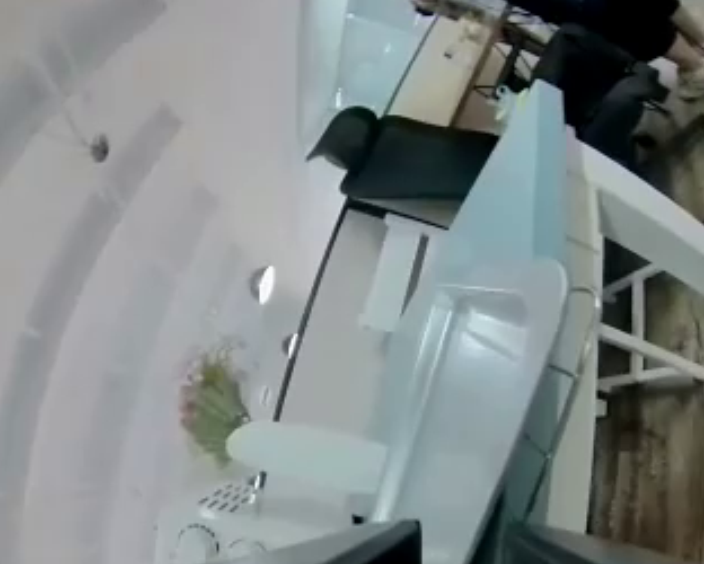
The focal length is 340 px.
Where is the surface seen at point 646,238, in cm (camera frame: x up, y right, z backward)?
(5.7, 26.4, -24.4)

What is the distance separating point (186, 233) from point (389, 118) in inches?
141.83

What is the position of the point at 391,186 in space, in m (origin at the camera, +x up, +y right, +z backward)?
(0.275, 0.104, -0.991)

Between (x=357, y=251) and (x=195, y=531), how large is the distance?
0.89 metres

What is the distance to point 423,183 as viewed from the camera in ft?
3.20

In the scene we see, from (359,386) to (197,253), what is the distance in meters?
4.03

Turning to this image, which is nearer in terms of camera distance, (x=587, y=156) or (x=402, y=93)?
(x=587, y=156)

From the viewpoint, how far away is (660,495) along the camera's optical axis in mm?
483

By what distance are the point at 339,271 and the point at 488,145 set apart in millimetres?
643

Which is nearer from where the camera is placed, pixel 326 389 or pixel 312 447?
pixel 312 447

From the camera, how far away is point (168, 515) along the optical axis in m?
0.35

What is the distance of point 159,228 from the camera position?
3.76m

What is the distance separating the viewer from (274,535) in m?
0.35

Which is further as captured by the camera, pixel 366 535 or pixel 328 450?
pixel 328 450

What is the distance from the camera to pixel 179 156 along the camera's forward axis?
12.533ft

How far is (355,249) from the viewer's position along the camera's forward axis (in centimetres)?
112.4

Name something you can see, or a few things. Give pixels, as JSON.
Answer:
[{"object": "baking tray", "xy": [493, 357]}]

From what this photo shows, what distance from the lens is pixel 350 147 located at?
1.06m
